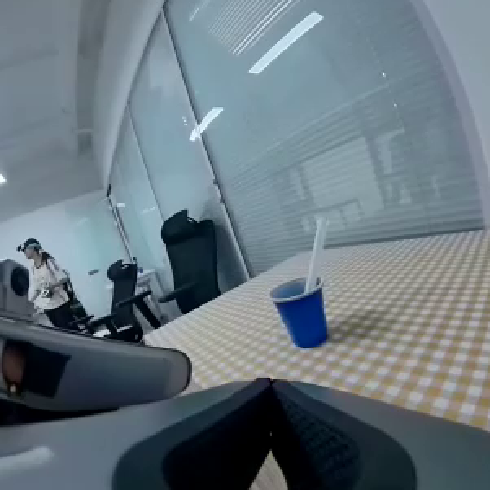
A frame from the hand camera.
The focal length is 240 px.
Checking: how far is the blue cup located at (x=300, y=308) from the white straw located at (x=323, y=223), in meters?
Roughly 0.112 meters.
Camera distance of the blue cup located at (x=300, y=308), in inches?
It's about 11.0 inches away.
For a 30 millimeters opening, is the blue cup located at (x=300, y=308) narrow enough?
No
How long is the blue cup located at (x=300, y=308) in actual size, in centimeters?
Estimated 8.9 centimeters.
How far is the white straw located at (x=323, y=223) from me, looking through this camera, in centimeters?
Estimated at 30.9 centimeters.
